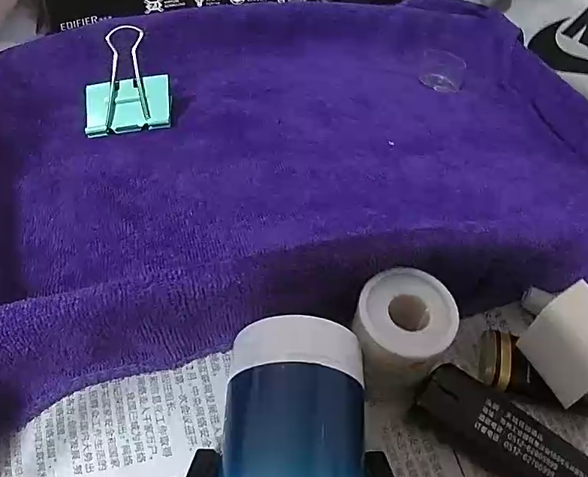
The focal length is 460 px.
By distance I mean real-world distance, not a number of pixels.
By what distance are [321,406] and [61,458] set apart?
81mm

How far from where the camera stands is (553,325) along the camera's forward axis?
0.393 ft

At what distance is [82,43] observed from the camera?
23.2 centimetres

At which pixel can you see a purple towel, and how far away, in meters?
(266, 178), 0.191 meters

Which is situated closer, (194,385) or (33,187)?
(194,385)

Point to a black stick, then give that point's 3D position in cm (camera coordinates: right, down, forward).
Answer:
(514, 448), at (6.5, 5.7, 11.3)

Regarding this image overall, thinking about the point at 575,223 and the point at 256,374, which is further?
the point at 575,223

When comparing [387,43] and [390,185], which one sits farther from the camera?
[387,43]

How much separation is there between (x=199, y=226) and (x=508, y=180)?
5.82 inches

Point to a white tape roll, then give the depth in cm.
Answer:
(406, 322), 12.5 cm

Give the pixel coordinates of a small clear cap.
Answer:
[442,70]

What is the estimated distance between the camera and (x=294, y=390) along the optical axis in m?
0.096

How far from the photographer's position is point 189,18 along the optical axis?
248 mm

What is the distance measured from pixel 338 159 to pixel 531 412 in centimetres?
13.1

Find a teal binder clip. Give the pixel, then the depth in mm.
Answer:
[127, 103], 208 mm

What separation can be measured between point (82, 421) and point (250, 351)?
6.1 cm

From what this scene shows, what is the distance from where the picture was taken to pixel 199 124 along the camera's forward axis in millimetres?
217

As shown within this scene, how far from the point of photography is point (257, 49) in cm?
26.5

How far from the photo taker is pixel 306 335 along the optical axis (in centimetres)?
10.6

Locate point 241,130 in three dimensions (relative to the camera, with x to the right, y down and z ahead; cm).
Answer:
(-2.4, -5.2, 21.5)

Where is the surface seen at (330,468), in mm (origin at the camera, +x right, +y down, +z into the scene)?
(8, 46, 85)

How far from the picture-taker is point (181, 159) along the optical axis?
19.8cm
